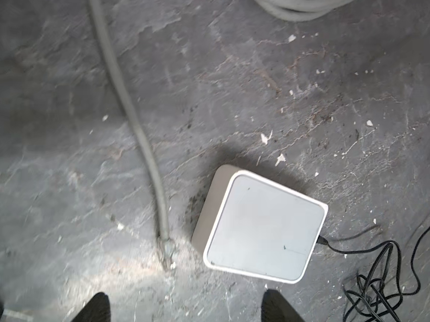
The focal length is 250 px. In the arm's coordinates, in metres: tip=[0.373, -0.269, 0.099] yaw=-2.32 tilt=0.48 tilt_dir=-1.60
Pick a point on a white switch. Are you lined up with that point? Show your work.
White switch: at (260, 224)
Going straight down, the gripper lands at: (137, 225)
Offset right in the picture: about 0.087 m
Offset up in the picture: about -0.004 m
Picture right, in the arm's axes = (cos(yaw), sin(yaw)) = (cos(-2.32), sin(-2.32)) = (-0.681, -0.732)
Picture up, in the arm's axes = (-sin(yaw), cos(yaw)) = (0.732, -0.681)
Move = offset right * picture right + offset up * picture up = 0.087 * (-0.681, -0.732) + (-0.004) * (0.732, -0.681) = (-0.062, -0.061) m
Goal = tip + move = (0.373, -0.269) + (-0.062, -0.061) = (0.311, -0.330) m
Distance to move = sqrt((-0.062)^2 + (-0.061)^2) = 0.087 m
Lined up (within 0.02 m)? 0.087 >= 0.02, so no
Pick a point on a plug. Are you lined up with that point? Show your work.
Plug: at (167, 253)
Going straight down, the gripper lands at: (137, 225)
Offset right in the picture: about 0.022 m
Offset up in the picture: about -0.024 m
Picture right, in the arm's axes = (cos(yaw), sin(yaw)) = (cos(-2.32), sin(-2.32)) = (-0.681, -0.732)
Picture up, in the arm's axes = (-sin(yaw), cos(yaw)) = (0.732, -0.681)
Move = offset right * picture right + offset up * picture up = 0.022 * (-0.681, -0.732) + (-0.024) * (0.732, -0.681) = (-0.033, 0.000) m
Goal = tip + move = (0.373, -0.269) + (-0.033, 0.000) = (0.340, -0.269) m
Distance to move = sqrt((-0.033)^2 + 0.000^2) = 0.033 m
Lined up (within 0.02 m)? 0.033 >= 0.02, so no
